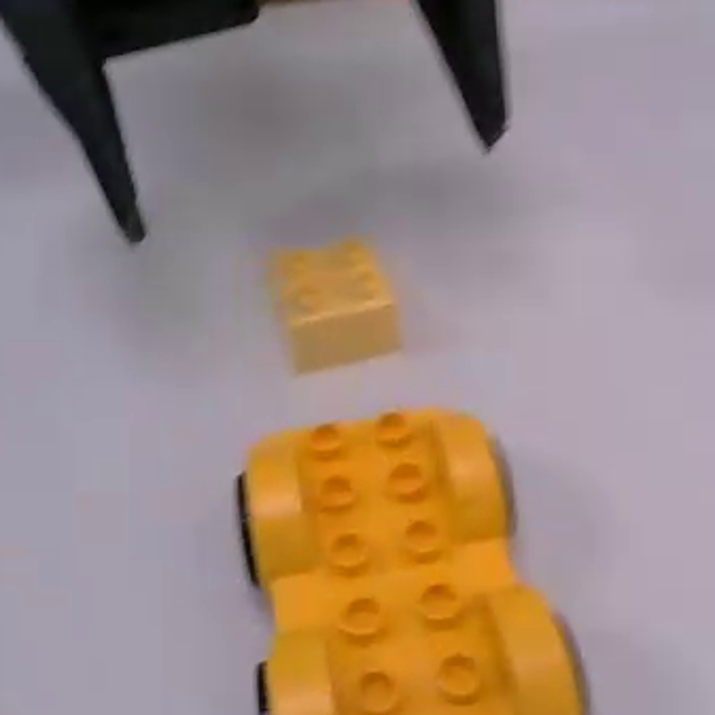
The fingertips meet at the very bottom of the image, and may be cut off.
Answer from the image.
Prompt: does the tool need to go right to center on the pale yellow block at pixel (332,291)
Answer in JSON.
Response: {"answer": false}

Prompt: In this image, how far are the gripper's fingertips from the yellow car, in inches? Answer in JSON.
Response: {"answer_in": 2.6}

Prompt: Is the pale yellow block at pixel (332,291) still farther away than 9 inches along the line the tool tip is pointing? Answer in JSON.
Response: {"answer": false}

